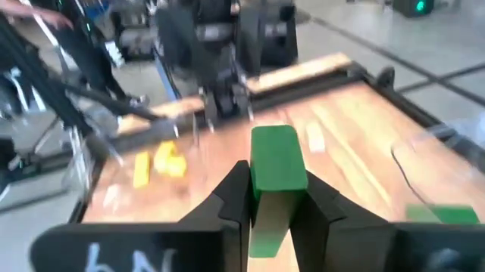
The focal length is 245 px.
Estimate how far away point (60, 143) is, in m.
2.38
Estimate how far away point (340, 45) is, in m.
2.70
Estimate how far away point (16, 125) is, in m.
2.91
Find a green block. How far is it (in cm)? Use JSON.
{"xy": [277, 162], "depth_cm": 7.8}
